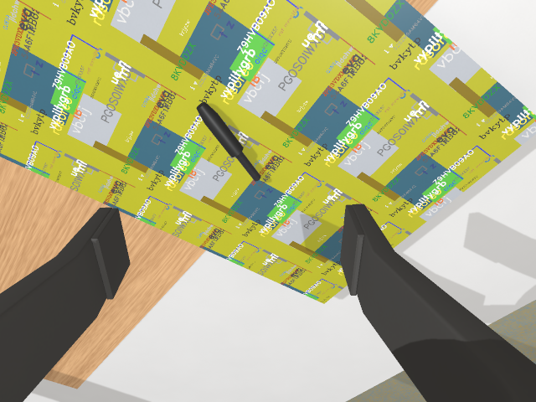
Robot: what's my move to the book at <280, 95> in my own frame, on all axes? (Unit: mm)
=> 18 mm right, 34 mm up, 57 mm forward.
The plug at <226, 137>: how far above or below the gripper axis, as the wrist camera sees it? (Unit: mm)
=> 16 mm up.
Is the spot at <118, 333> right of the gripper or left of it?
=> Left.
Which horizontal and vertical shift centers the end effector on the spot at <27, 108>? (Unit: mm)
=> 93 mm left, 28 mm up.
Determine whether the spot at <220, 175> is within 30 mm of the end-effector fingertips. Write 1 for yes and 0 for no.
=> 0
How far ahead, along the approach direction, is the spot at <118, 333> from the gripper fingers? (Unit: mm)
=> 107 mm.
